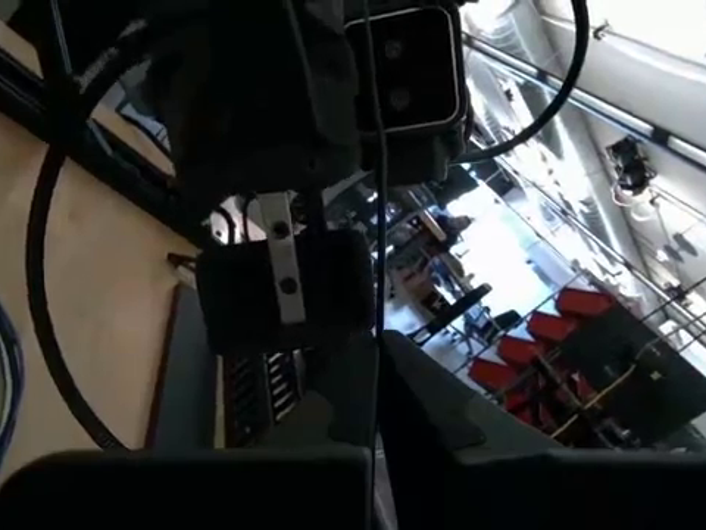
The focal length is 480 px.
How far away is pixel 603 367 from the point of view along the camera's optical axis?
103.27 inches

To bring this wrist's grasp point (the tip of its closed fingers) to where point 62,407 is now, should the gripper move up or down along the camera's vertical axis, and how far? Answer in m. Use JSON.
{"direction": "down", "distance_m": 0.064}

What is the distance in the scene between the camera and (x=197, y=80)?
0.140m

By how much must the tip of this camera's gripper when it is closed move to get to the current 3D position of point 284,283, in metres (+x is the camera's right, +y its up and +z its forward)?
(-0.031, 0.012, 0.067)

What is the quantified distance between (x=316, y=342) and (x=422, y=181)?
82 millimetres

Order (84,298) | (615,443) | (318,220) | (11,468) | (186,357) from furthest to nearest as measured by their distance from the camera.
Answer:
(615,443) > (186,357) > (84,298) > (11,468) > (318,220)

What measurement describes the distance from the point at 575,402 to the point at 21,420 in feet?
9.152

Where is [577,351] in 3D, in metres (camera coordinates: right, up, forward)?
(1.319, -0.507, 2.829)

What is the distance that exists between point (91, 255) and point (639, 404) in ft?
8.857

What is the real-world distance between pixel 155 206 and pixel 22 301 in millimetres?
216

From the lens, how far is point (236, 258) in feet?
0.584

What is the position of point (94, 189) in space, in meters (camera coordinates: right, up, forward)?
(-0.245, 0.072, 0.436)

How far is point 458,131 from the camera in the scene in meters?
0.195

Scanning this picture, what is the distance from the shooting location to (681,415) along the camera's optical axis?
2.277 m

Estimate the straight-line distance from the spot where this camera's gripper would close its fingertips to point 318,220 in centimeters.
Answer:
7.9

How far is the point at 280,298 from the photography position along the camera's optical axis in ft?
0.580

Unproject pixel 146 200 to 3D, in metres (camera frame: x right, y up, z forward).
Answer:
(-0.215, 0.066, 0.480)

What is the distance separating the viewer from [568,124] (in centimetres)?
442.9

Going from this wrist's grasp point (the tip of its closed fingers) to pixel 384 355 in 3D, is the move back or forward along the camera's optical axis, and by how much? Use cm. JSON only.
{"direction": "back", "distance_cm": 2.1}

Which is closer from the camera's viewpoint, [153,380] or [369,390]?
[369,390]

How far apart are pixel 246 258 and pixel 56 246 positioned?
248mm

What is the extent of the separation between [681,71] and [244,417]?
3896 mm

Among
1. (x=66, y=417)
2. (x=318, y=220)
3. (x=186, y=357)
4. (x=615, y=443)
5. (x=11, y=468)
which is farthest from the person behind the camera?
(x=615, y=443)

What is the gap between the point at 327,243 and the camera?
0.180m

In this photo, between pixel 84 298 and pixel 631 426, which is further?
pixel 631 426

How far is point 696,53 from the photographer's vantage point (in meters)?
3.082

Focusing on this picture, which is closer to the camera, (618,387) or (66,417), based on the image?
(66,417)
